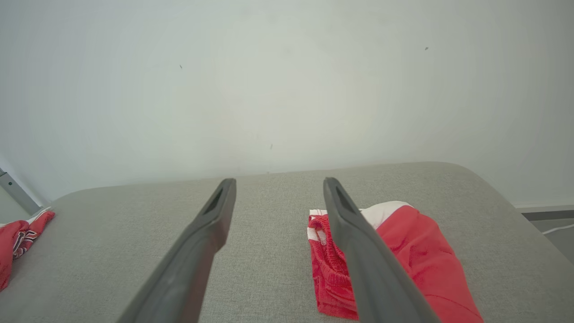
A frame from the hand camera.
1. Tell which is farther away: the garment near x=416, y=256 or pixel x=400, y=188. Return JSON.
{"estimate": "pixel x=400, y=188"}
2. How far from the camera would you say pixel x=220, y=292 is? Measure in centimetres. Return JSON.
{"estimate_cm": 26.2}
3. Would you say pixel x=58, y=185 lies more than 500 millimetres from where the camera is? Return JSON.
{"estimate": true}
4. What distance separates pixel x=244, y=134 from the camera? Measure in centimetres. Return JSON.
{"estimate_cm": 59.8}
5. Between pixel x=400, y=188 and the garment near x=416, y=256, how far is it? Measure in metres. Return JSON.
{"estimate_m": 0.165}
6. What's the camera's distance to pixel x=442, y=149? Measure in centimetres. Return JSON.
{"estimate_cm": 55.4}
